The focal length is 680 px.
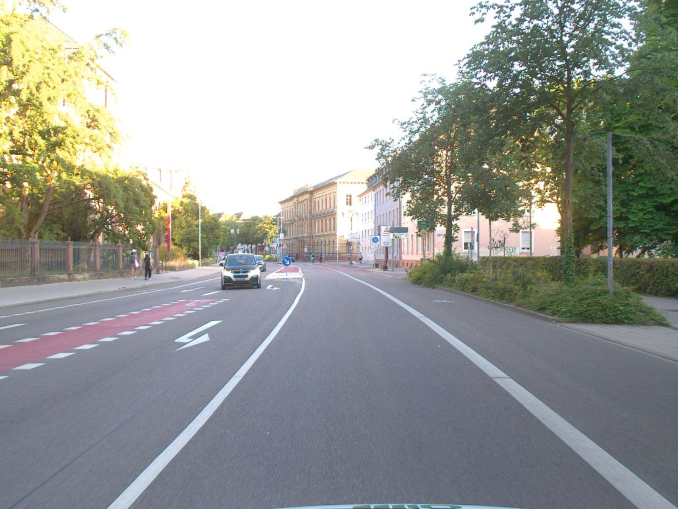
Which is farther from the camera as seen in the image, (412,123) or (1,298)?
(412,123)

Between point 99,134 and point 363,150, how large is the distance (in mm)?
19306

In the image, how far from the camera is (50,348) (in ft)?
38.7

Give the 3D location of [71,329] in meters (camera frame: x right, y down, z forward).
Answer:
(-5.67, 1.52, 14.82)

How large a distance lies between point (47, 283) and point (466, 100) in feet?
80.1

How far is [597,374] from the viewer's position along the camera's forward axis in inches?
353

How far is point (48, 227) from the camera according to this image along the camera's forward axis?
46018 millimetres

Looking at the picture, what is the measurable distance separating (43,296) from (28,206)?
1560 centimetres

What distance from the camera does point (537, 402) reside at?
7.19m

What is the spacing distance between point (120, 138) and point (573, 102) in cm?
2856

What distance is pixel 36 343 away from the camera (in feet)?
41.0

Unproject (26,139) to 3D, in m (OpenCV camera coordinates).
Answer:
(-14.70, -5.16, 32.99)

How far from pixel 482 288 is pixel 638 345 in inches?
540

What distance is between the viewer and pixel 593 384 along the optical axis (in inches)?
321

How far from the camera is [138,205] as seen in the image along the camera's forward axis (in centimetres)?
4695

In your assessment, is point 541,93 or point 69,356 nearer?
point 69,356

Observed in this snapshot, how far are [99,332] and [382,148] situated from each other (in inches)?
884

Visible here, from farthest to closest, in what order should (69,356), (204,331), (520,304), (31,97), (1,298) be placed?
(31,97), (1,298), (520,304), (204,331), (69,356)

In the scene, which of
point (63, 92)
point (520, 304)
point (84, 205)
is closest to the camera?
point (520, 304)

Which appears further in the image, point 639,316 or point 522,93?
point 522,93

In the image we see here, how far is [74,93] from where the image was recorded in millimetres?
33468

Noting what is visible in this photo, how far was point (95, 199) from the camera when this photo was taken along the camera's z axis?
151 ft

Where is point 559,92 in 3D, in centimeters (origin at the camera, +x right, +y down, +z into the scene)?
(597, -416, 1821)
